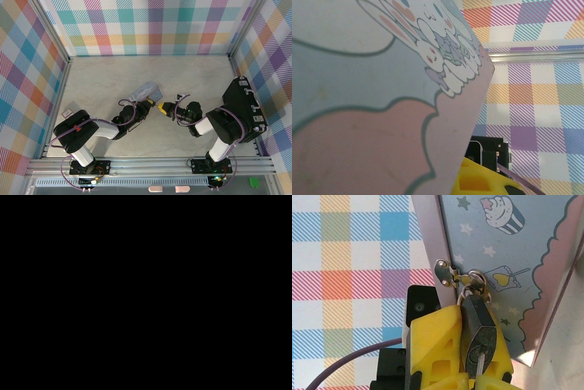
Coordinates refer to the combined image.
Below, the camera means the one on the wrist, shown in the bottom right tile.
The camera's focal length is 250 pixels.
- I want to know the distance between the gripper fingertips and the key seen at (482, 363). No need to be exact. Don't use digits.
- two centimetres
